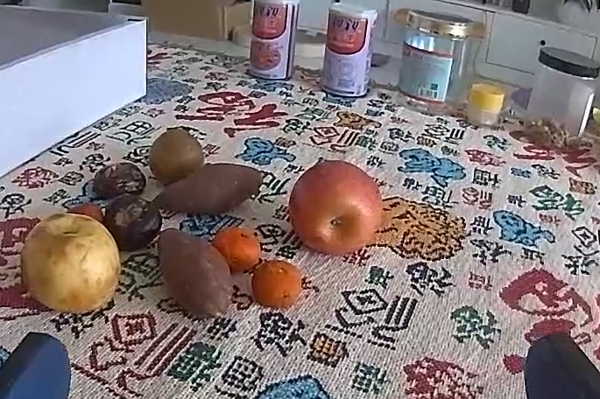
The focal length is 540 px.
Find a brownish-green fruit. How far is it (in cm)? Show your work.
Pixel: (176, 153)
Edges: (150, 170), (197, 140)
Span in pixels = √((197 - 150)² + (170 - 140)²) = 56 px
Physical span ≈ 4.9 cm
Depth = focal length × physical span / span in pixels = 540 × 4.9 / 56 = 47.2 cm
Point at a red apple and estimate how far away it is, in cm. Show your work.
Pixel: (336, 200)
Edges: (288, 207), (382, 207)
Span in pixels = 382 - 288 = 94 px
Physical span ≈ 6.6 cm
Depth = focal length × physical span / span in pixels = 540 × 6.6 / 94 = 37.9 cm
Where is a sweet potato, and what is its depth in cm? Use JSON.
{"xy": [195, 272], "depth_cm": 30.9}
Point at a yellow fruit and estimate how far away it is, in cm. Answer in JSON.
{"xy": [68, 252], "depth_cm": 29.0}
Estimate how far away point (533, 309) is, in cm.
35.2
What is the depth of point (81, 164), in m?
0.49
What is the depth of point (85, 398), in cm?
25.6
